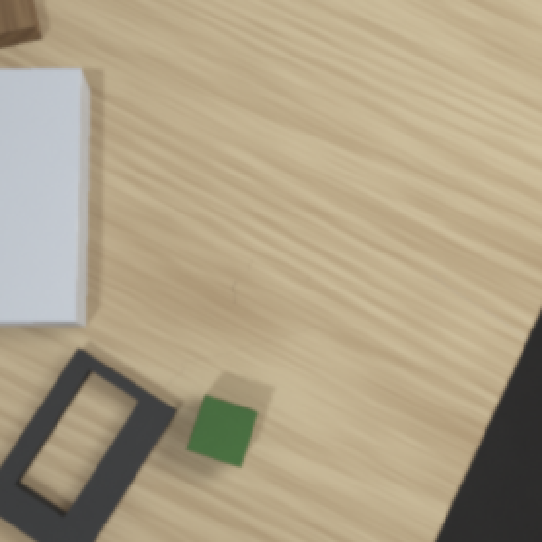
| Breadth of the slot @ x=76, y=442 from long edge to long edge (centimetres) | 3 centimeters |
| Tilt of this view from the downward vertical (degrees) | 12 degrees |
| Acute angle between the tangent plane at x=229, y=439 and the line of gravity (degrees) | 90 degrees |
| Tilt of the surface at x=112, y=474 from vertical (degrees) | 90 degrees |
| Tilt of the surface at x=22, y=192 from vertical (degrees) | 90 degrees |
